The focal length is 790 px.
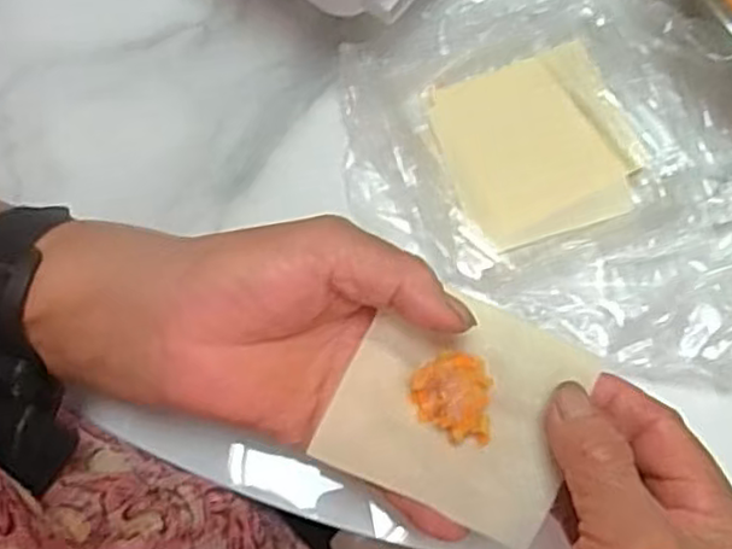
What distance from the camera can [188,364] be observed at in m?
0.27

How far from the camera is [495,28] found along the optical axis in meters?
0.41

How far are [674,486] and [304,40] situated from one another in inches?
10.88

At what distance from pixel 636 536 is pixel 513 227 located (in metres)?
0.19

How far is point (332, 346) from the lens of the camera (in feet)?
0.96

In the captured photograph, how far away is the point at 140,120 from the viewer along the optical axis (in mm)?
401

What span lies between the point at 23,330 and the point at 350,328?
113 mm

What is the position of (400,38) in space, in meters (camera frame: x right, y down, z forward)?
(0.018, -0.121, 0.397)

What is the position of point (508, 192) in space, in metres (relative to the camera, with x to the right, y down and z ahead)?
(0.072, -0.041, 0.392)

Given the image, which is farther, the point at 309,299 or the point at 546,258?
the point at 546,258

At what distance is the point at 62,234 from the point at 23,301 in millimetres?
26

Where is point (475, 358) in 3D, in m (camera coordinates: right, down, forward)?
(0.041, 0.031, 0.291)

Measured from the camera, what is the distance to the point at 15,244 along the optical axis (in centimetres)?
28.2

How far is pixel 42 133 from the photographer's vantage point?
0.40m

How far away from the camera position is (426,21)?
0.40 metres

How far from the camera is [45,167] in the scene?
391 mm

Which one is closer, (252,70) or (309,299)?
(309,299)

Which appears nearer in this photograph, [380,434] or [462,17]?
[380,434]

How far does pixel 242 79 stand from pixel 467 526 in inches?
9.74

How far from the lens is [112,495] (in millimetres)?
298

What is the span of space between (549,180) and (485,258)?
0.06m
